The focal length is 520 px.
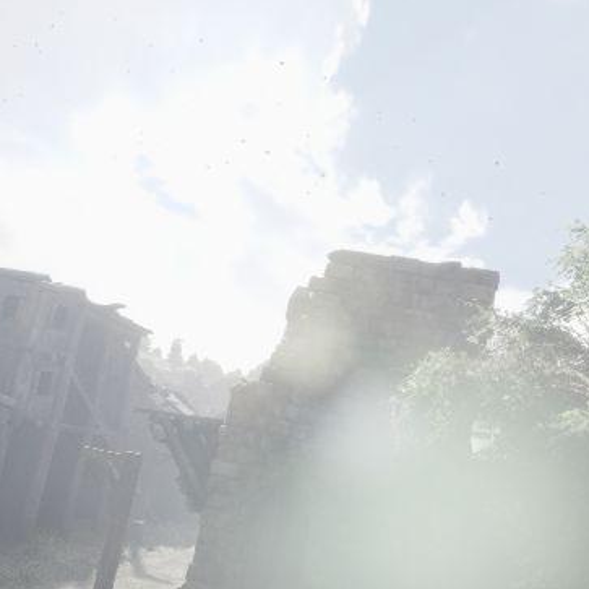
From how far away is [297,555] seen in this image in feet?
54.0

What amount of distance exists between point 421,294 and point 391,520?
5506mm

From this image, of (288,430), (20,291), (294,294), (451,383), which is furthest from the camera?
(20,291)

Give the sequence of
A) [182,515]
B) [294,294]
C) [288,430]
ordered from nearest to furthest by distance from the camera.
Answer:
[288,430] < [294,294] < [182,515]

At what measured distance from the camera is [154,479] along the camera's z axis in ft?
110

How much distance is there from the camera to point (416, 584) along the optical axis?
10707 mm

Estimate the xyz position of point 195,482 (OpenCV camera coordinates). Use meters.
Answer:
(-2.51, 4.86, 12.86)

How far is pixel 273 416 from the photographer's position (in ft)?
41.2

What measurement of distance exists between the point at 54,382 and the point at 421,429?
55.9ft

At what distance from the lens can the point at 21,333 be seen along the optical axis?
70.8ft

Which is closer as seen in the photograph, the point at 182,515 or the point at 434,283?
the point at 434,283

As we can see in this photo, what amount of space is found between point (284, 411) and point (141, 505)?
1602cm

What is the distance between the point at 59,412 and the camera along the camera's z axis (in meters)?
22.6

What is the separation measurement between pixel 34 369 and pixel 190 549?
1191 cm

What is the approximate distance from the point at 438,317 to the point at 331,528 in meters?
5.71

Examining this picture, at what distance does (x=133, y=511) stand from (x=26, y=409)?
13.4 meters

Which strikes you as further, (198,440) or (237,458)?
(198,440)

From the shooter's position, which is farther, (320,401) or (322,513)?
(320,401)

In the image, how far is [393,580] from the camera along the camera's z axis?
10835mm

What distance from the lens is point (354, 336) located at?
1281cm

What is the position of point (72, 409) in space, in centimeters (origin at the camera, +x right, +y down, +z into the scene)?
(-1115, 603, 2664)

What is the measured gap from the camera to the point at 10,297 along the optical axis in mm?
22516

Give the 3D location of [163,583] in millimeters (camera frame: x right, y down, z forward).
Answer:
(-4976, 10967, 18502)
